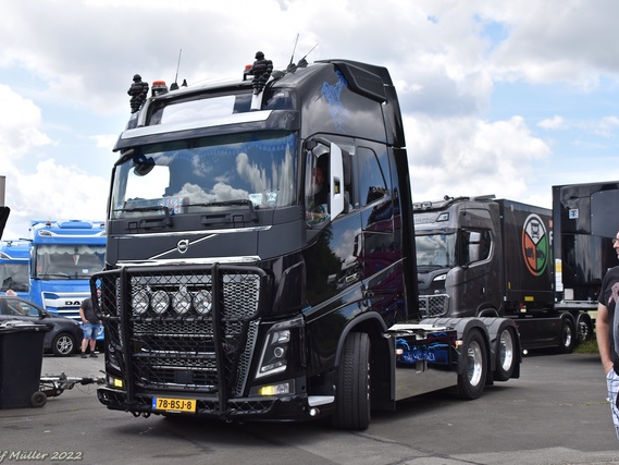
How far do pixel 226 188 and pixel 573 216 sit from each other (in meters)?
11.7

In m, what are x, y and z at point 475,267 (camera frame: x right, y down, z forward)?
(3.07, 0.64, 15.30)

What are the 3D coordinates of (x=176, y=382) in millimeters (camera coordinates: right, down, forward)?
(-1279, 1446, 7987)

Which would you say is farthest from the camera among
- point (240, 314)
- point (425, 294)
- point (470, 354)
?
point (425, 294)

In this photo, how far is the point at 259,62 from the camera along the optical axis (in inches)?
323

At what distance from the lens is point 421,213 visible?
15540 mm

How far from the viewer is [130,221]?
844 centimetres

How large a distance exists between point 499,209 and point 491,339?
5.29 m

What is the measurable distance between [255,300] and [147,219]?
5.04 feet

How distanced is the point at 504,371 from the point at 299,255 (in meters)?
6.13

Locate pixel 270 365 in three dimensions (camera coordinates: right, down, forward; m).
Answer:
(-0.36, 1.22, 7.64)

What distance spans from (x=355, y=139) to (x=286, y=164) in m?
1.29

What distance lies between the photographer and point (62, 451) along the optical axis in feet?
24.9

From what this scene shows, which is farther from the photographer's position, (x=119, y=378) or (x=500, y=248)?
(x=500, y=248)

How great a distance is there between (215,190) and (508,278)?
34.2 feet

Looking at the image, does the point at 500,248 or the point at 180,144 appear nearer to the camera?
the point at 180,144

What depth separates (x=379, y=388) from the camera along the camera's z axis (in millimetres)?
9079

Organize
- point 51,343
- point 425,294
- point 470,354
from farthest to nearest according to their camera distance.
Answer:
1. point 51,343
2. point 425,294
3. point 470,354

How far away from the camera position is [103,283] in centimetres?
843

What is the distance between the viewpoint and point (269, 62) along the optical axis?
820 centimetres

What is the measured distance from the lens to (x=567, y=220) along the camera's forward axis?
58.7 feet

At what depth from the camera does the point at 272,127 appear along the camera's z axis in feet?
26.0

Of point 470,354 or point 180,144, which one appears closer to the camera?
point 180,144
